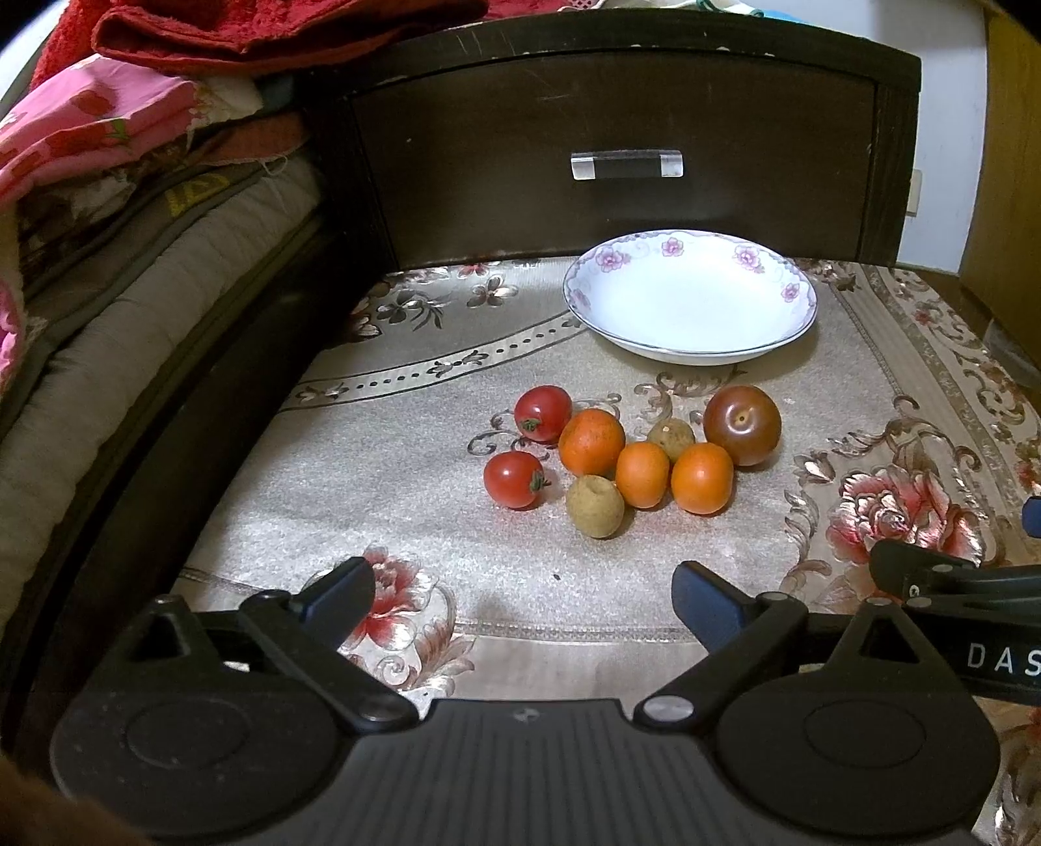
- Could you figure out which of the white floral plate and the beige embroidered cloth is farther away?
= white floral plate
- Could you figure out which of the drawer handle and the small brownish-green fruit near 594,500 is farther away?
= drawer handle
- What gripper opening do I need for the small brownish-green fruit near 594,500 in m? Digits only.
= 0.024
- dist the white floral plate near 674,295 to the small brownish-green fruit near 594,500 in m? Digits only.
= 0.212
